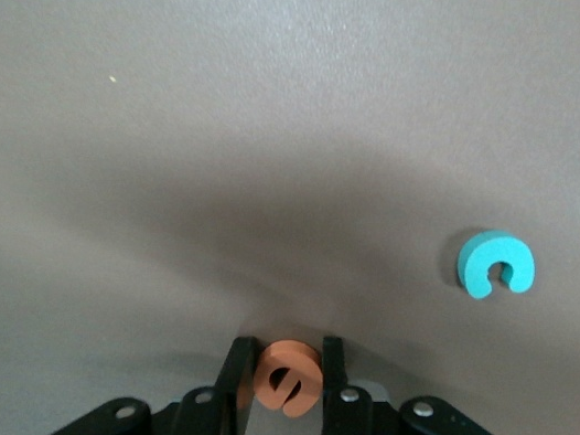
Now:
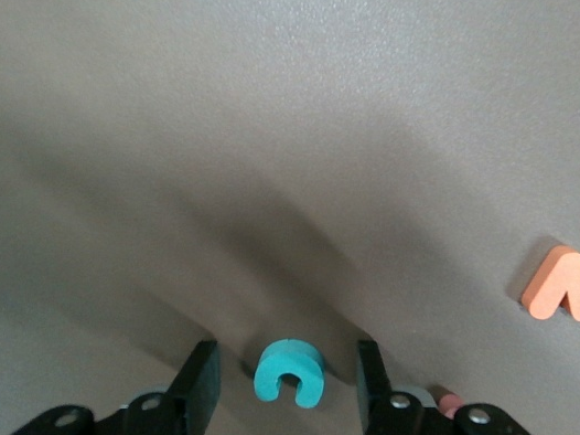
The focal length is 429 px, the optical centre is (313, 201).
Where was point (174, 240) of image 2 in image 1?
[346, 167]
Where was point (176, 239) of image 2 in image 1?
[348, 165]
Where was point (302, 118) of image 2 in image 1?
[442, 0]
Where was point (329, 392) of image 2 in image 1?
[536, 273]
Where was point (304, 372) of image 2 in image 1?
[516, 254]
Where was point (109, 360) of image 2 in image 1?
[311, 314]
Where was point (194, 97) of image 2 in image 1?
[330, 14]
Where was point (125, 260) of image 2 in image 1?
[302, 204]
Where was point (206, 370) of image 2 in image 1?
on the gripper
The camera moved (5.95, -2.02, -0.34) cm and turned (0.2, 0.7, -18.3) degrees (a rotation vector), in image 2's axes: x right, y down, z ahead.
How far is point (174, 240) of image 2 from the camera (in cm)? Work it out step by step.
Match in image 1: (346, 167)
Lens distortion: small
Corrected for the turn = (346, 167) rotated by (-0.2, -0.7, 18.3) degrees = (350, 180)
Parallax in x = 350 - 174 = 176 px
Pixels from centre = 350 - 313 = 37 px
Depth = (focal length * move right - pixels from centre * move ahead) / parallax = (429 * 5.95 - 37 * (-0.34)) / 176 = (2552.55 - (-12.58)) / 176 = 2565.13 / 176 = 14.6 cm
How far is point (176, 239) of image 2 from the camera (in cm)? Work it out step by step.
Match in image 1: (348, 165)
Lens distortion: small
Corrected for the turn = (348, 165) rotated by (-0.2, -0.7, 18.3) degrees = (352, 178)
Parallax in x = 352 - 176 = 176 px
Pixels from centre = 352 - 313 = 39 px
Depth = (focal length * move right - pixels from centre * move ahead) / parallax = (429 * 5.95 - 39 * (-0.34)) / 176 = (2552.55 - (-13.26)) / 176 = 2565.81 / 176 = 14.6 cm
